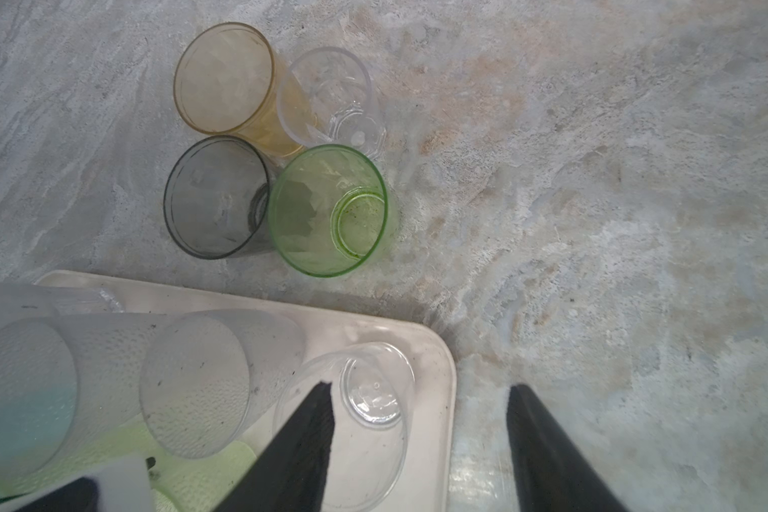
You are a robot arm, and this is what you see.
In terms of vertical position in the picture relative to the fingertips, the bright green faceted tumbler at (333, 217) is further up.
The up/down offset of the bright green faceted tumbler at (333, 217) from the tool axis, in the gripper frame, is 42 mm down.
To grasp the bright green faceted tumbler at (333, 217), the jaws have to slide left.
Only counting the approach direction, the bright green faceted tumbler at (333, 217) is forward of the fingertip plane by 184 mm.
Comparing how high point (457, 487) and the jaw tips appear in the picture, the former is lower.
